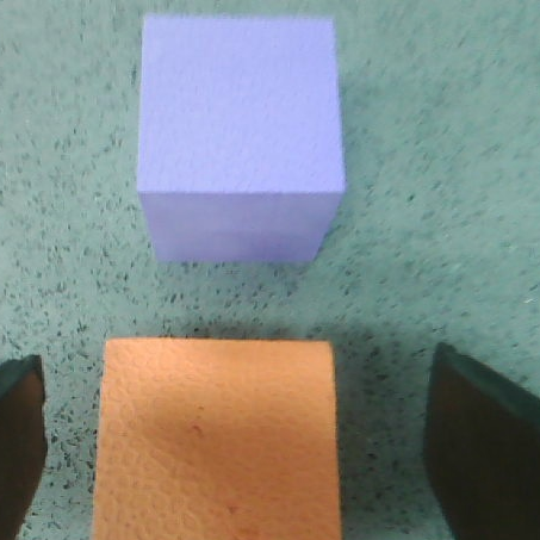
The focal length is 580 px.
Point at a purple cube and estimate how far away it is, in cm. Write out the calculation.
Location: (241, 181)
Edge pixels: (140, 138), (341, 141)
Apparent size = √((341 - 140)² + (141 - 138)²) = 201 px
Actual size ≈ 5.9 cm
Depth = focal length × actual size / apparent size = 580 × 5.9 / 201 = 17.0 cm
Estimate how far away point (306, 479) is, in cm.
14.1
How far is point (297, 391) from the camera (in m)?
0.149
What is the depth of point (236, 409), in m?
0.147
